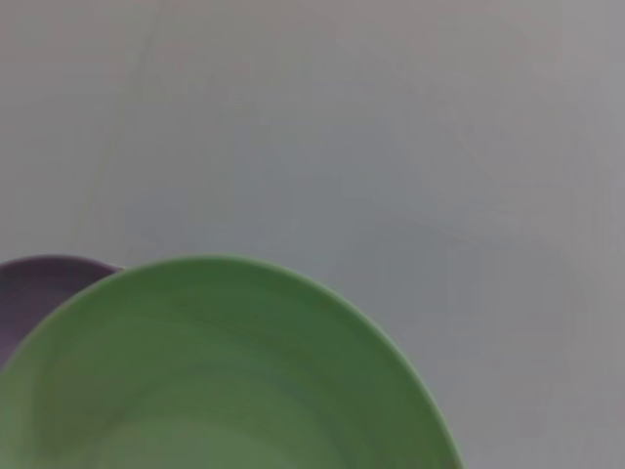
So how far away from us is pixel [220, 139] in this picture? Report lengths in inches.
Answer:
23.0in.
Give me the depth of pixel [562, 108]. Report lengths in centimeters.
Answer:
53.4cm, roughly.
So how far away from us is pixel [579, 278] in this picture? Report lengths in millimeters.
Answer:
About 505mm.
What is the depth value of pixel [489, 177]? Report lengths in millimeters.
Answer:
It's roughly 535mm from the lens.
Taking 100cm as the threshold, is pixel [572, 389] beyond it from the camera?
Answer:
no
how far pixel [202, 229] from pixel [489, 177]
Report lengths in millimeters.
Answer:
Close to 272mm.
